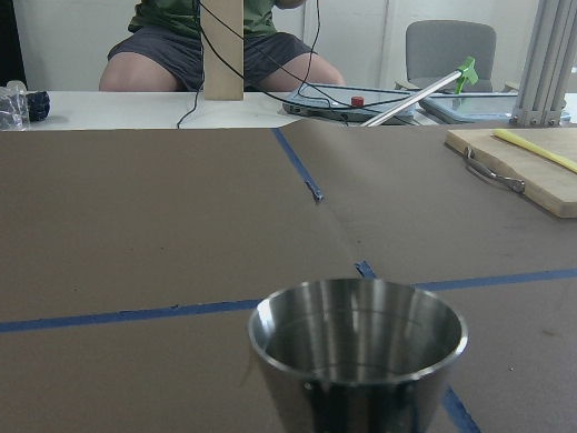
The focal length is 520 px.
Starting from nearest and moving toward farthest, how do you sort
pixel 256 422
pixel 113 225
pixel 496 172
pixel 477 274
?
1. pixel 256 422
2. pixel 477 274
3. pixel 113 225
4. pixel 496 172

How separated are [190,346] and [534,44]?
0.645m

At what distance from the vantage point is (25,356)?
285mm

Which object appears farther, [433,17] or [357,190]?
[433,17]

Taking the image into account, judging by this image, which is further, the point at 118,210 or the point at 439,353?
the point at 118,210

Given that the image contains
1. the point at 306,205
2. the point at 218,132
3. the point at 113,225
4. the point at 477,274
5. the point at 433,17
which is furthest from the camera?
the point at 433,17

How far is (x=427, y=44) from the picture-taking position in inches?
90.63

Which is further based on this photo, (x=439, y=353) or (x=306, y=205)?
(x=306, y=205)

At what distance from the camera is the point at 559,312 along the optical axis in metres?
0.336

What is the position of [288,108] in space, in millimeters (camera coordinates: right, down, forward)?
(0, -247, 1182)

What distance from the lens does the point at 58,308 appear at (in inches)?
12.78

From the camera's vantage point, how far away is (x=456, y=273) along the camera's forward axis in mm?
376

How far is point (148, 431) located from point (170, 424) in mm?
10

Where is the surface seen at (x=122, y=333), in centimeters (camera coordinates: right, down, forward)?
(-9.6, 6.8, 30.4)

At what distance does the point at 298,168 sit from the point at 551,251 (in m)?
0.267

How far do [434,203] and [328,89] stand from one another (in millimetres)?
857

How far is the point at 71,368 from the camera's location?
10.93 inches

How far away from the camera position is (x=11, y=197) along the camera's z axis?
471mm

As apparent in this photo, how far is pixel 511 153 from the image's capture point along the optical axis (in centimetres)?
58.8

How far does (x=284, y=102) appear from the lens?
1.177 metres

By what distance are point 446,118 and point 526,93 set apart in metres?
0.431

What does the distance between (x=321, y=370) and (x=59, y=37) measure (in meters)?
2.476

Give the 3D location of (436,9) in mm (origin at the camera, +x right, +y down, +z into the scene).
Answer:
(757, -1062, 2630)
